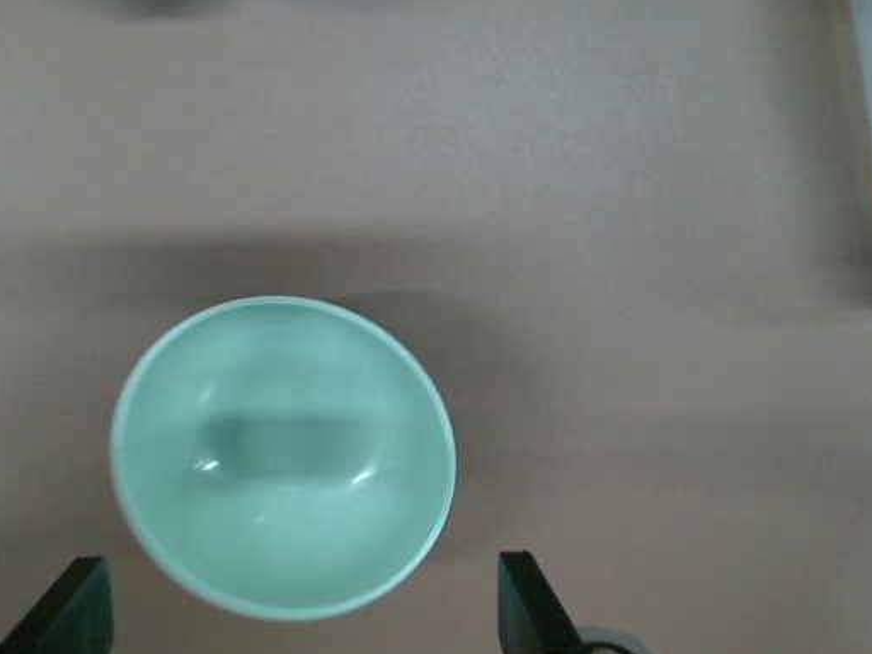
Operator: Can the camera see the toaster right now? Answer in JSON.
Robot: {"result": false}
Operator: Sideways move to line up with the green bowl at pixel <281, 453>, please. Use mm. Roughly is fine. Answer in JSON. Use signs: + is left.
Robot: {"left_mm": 19}
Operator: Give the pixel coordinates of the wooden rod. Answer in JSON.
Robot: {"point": null}
